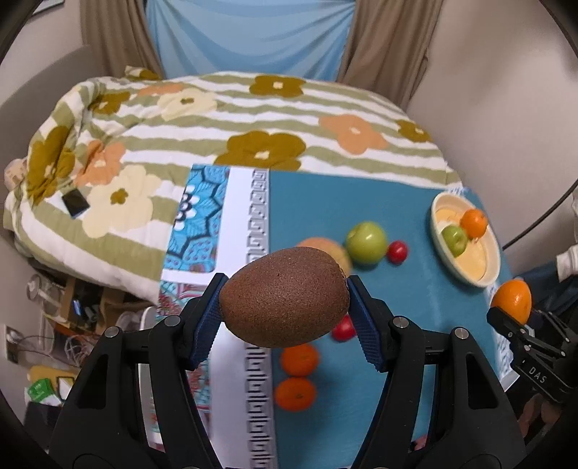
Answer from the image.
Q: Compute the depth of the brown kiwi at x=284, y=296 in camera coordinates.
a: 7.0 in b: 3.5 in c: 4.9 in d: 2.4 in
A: b
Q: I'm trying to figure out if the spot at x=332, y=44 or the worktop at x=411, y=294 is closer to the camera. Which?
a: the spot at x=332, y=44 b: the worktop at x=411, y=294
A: b
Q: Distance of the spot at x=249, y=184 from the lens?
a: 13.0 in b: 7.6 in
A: a
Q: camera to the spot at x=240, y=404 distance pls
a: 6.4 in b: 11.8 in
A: a
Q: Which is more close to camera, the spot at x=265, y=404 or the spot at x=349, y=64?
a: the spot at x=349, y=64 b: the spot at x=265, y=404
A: b
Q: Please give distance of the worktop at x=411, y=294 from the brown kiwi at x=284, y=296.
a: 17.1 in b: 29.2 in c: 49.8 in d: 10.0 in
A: d
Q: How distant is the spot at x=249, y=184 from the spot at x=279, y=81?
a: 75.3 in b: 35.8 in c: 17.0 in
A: b
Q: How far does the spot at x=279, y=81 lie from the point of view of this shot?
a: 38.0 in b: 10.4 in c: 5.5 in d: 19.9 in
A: a
